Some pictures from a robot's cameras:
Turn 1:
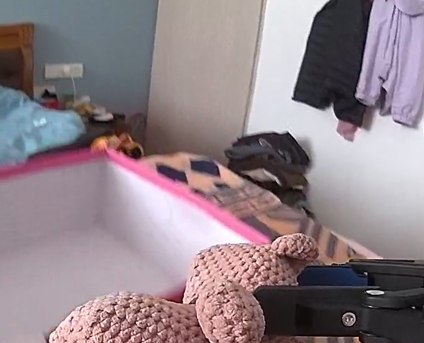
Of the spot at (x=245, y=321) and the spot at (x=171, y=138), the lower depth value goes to the spot at (x=245, y=321).
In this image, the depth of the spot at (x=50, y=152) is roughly 0.89 m.
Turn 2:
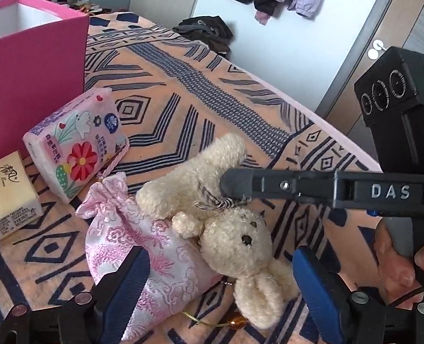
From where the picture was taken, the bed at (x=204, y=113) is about 0.28 m away.
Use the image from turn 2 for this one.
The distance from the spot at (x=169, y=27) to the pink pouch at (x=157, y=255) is 2.10 m.
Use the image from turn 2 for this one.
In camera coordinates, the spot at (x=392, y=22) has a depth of 0.81 m.
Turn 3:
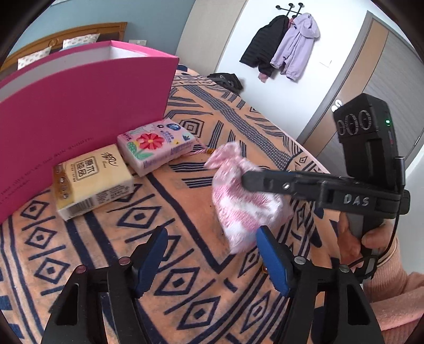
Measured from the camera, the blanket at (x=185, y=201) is 0.16 m away.
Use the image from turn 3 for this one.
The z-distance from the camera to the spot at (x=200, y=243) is 0.14 m.
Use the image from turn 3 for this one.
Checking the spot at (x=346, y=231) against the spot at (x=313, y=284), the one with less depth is the spot at (x=313, y=284).
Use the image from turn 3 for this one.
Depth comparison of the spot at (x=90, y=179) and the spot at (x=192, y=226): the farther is the spot at (x=192, y=226).
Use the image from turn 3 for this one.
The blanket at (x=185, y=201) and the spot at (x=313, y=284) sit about 0.13 m from each other.
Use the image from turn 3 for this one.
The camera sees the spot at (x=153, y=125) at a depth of 0.17 m.
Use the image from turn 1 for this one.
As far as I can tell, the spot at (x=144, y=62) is 2.58 m from the camera.
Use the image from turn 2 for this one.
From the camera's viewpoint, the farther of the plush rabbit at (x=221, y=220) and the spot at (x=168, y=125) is the spot at (x=168, y=125).
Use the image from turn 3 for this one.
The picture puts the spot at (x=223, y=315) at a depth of 0.10 m.
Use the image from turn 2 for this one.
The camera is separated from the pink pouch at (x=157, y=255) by 0.12 m.
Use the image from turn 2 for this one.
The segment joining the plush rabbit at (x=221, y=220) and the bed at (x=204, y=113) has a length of 0.17 m.
